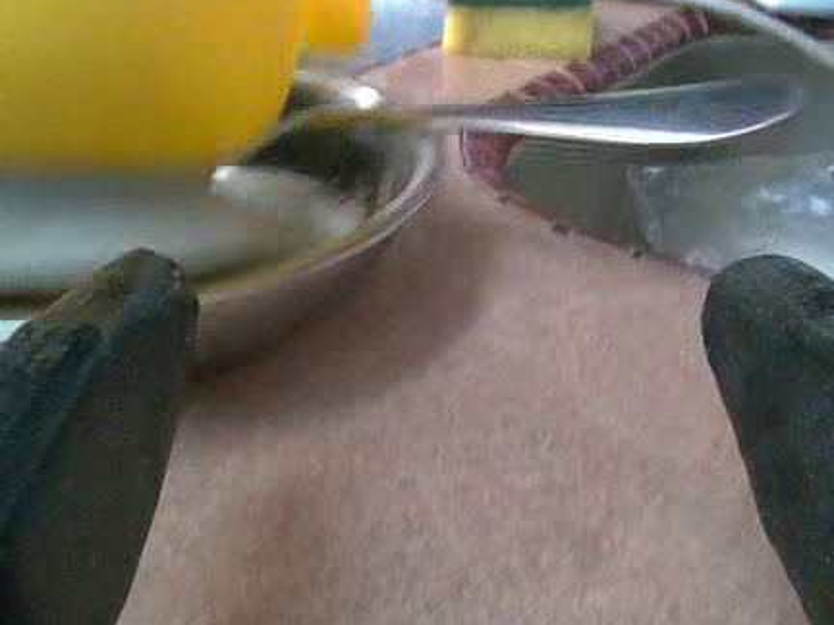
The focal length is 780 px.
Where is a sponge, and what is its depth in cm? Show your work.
Location: (514, 8)
Endpoints: (450, 3), (590, 16)
Apparent size = sqrt((590 - 450)^2 + (16 - 3)^2) = 141 px
Real size: about 6.4 cm
Distance = focal length * real size / apparent size = 780 * 6.4 / 141 = 35.4 cm
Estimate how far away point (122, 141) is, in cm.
14.0
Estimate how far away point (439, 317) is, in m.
0.170
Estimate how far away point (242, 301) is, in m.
0.134
